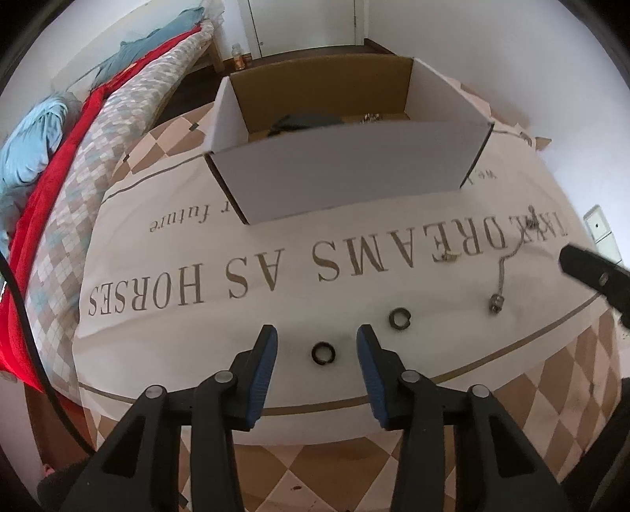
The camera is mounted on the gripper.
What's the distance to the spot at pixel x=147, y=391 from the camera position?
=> 6.3 cm
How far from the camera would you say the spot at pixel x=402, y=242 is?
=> 15.6 cm
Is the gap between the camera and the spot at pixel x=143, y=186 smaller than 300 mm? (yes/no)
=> yes
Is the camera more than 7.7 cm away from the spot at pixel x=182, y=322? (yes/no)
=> yes
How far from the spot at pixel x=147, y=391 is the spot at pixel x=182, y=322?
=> 8.8 cm
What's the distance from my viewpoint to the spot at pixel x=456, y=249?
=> 15.0 cm
